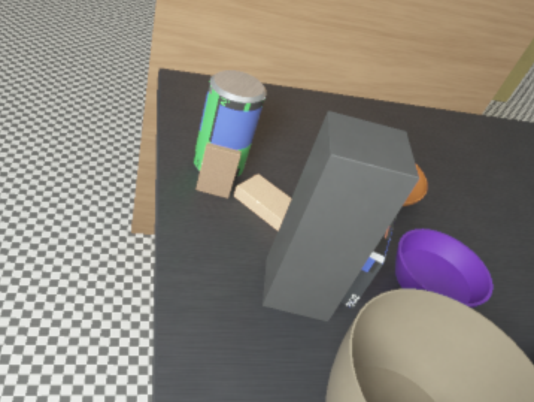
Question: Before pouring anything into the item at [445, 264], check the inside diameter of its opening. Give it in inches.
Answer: 4 inches

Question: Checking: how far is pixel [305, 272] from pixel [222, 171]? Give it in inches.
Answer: 7 inches

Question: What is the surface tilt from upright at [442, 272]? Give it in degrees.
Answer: 90°

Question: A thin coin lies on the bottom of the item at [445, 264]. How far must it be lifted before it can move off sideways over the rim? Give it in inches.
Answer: 1 inch

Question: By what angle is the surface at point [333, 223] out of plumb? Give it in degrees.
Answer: 0°

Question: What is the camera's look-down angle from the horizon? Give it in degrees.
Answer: 40°

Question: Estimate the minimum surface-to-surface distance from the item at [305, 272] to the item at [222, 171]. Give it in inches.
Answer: 4 inches

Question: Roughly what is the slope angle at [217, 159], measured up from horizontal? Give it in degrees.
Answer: 90°

